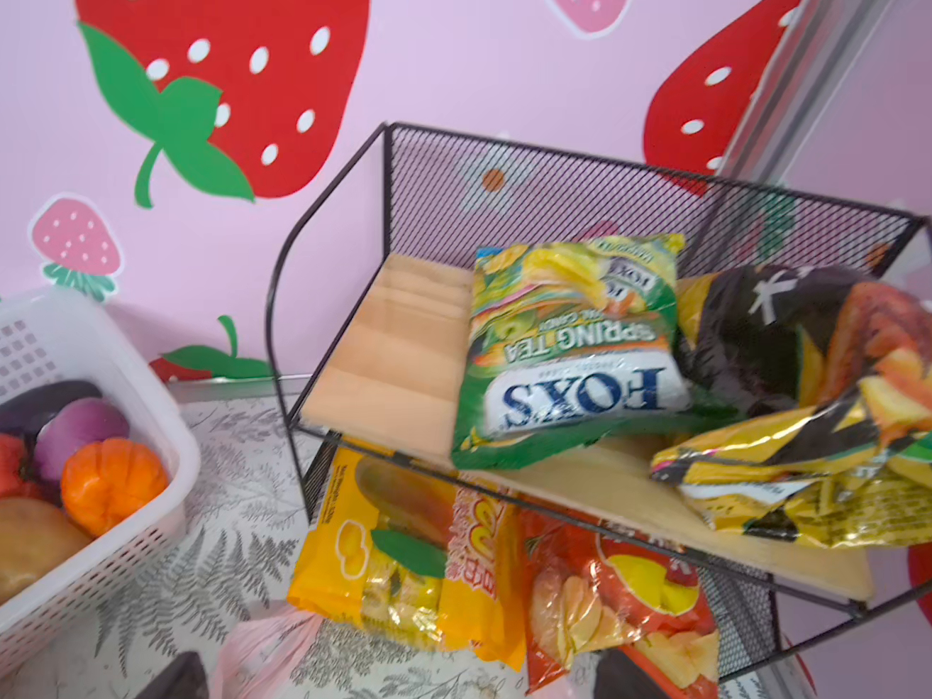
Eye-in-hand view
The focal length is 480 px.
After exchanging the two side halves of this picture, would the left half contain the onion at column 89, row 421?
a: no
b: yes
a
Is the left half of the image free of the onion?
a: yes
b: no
b
